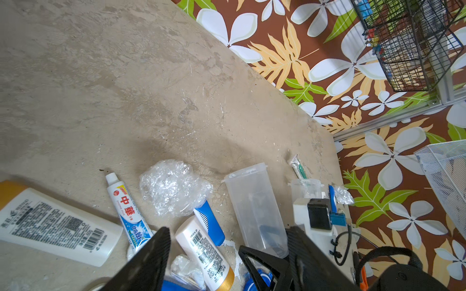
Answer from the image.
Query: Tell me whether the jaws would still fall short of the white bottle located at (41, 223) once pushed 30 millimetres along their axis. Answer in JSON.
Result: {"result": true}
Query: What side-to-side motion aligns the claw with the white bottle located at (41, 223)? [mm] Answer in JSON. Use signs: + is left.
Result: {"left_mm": 187}
